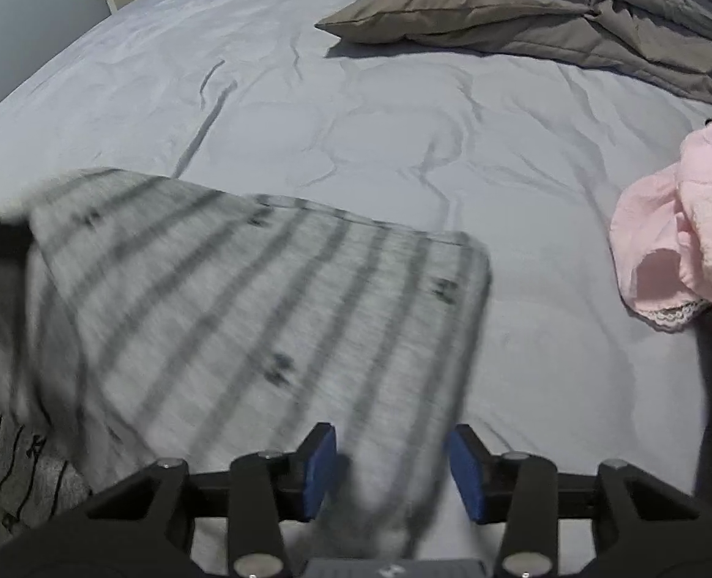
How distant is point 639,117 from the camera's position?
0.404 m

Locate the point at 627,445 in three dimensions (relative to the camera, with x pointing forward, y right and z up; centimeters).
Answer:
(20.8, 14.8, -8.4)

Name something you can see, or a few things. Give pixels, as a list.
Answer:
- grey striped garment (255, 311)

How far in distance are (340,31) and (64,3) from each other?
188.9 centimetres

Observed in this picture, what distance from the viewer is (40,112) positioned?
62.8 cm

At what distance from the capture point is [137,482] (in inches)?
2.99

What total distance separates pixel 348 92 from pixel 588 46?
304mm

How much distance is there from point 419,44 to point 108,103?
0.445 m

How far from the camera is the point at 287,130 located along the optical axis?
0.428 metres

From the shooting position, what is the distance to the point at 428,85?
0.461 meters

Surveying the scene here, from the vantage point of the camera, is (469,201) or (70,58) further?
(70,58)

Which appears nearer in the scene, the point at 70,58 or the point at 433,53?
the point at 433,53

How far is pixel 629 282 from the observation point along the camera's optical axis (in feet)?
0.841

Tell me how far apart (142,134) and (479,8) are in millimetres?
421

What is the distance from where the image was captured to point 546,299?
0.275 meters

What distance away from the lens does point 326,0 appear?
2.277 ft

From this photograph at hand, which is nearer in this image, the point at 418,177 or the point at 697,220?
the point at 697,220

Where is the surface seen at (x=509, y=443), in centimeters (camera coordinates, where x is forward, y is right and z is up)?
(22.1, 8.0, -8.1)
